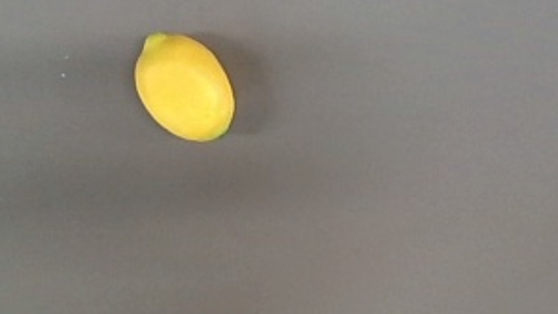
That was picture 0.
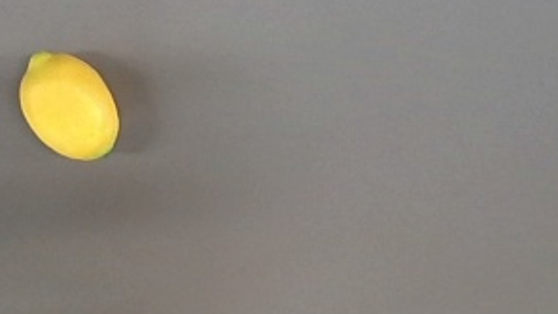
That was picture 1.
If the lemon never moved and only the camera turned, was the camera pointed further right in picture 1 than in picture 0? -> yes
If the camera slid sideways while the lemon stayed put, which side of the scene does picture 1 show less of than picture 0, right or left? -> left
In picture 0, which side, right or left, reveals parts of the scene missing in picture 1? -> left
